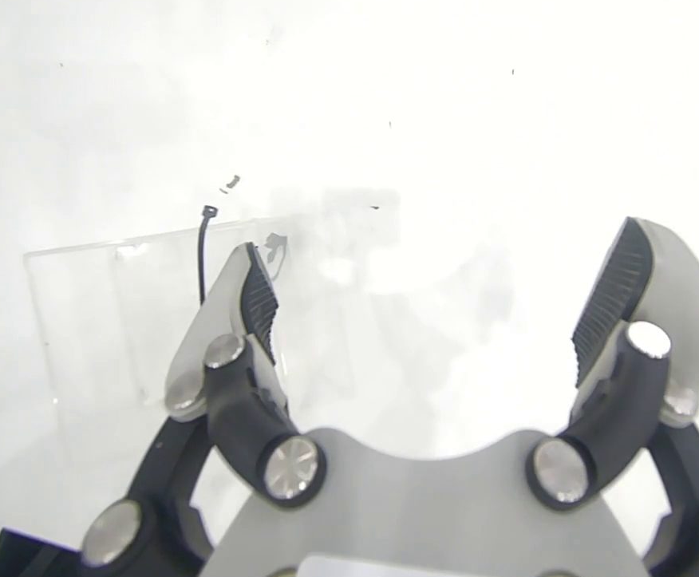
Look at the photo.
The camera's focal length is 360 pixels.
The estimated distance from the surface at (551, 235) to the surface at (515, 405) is 11 cm.
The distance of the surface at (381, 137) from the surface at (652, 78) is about 18 cm.
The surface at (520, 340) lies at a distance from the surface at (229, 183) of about 19 cm.
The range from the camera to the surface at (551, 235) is 19 cm.
